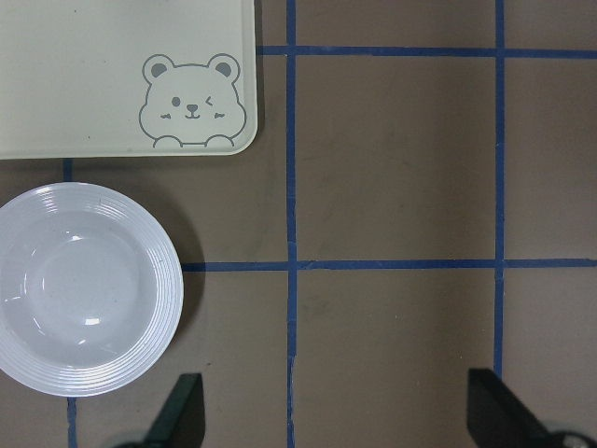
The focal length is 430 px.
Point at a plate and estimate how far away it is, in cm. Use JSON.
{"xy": [91, 275], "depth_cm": 47.1}
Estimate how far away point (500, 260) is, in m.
0.50
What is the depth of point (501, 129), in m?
0.49
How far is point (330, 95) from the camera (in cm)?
48.1
